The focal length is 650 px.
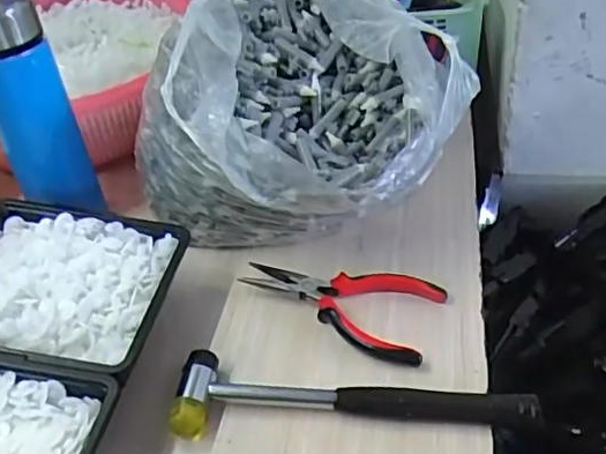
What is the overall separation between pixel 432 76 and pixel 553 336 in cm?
26.6

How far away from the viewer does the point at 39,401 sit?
40.7 centimetres

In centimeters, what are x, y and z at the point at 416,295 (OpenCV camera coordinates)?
(9.0, 5.4, 51.7)

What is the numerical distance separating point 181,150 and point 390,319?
208mm

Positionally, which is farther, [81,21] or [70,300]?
[81,21]

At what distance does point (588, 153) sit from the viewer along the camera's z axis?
0.702m

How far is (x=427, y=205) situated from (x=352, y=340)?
17.6 cm

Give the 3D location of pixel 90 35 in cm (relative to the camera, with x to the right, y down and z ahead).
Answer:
(-24.9, -22.5, 75.5)

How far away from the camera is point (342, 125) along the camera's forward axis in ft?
1.765

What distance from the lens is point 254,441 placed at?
1.435 ft

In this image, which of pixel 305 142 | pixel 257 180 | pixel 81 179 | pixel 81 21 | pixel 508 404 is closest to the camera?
pixel 508 404

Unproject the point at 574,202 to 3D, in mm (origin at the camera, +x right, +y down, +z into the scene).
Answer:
(306, -27, 725)

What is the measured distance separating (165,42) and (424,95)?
0.730 ft

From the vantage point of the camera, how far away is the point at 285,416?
1.457 ft

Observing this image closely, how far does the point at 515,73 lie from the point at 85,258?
0.453 metres

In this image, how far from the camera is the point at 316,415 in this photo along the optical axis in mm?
441

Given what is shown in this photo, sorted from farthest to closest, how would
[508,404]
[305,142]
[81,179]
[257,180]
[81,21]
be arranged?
[81,21] > [81,179] > [305,142] > [257,180] > [508,404]

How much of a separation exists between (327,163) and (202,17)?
0.518 ft

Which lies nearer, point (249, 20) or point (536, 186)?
point (249, 20)

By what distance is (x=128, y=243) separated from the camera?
50.9cm

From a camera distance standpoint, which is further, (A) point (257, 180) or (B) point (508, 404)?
(A) point (257, 180)

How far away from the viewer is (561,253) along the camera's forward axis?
0.647 m

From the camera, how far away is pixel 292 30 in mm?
574
